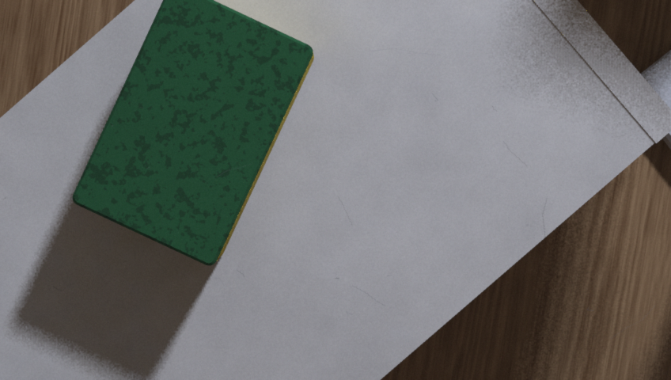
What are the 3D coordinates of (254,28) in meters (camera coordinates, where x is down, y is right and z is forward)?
(-0.057, -0.029, 0.522)

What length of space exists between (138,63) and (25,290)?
0.346 feet

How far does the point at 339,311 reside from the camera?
22.26 inches

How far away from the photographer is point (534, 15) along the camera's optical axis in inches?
22.11

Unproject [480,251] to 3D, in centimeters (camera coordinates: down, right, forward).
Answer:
(2.3, 5.6, 56.5)

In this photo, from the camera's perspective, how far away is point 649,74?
73.7cm

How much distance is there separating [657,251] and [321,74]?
10.55 inches

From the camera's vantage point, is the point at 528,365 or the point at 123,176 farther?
the point at 528,365

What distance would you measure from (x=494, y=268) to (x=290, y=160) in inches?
3.48

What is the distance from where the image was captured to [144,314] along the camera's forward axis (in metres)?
0.565

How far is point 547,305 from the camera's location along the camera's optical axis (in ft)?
2.480

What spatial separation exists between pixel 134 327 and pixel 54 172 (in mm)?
66

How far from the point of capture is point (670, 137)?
739 mm

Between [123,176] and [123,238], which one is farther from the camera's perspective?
[123,238]

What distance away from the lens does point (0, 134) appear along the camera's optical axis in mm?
562

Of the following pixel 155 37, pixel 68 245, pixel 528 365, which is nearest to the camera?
pixel 155 37

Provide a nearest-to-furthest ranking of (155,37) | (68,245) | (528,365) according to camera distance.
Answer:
(155,37)
(68,245)
(528,365)

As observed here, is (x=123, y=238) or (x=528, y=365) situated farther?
(x=528, y=365)

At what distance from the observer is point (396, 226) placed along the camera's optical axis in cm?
56.4

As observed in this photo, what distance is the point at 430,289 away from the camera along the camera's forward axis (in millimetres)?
565

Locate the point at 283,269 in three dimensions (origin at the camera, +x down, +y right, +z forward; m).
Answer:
(0.030, -0.020, 0.565)

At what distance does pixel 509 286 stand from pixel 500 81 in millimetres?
215

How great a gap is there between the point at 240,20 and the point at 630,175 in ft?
0.986
